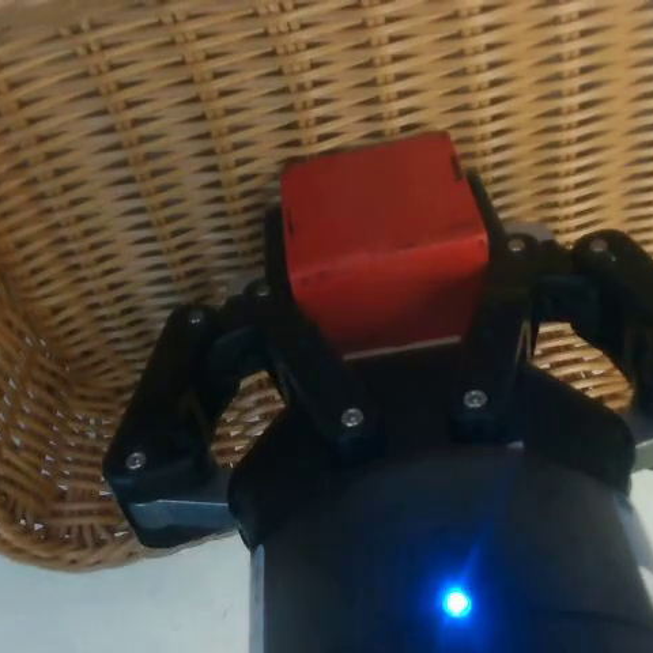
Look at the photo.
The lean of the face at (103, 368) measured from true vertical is 86°.
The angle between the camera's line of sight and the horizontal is 48°.
